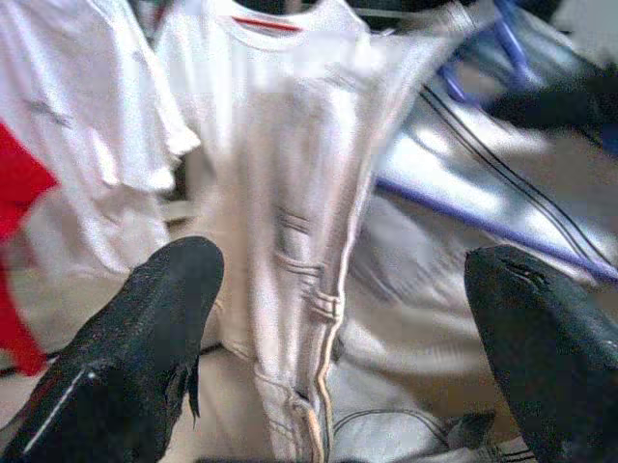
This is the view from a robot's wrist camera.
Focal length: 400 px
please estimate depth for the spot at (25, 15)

457 millimetres

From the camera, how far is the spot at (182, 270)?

76 millimetres

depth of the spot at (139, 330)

63 millimetres

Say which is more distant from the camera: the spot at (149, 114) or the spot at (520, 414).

The spot at (149, 114)

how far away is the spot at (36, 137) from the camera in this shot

533 millimetres

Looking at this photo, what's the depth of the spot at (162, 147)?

542 millimetres

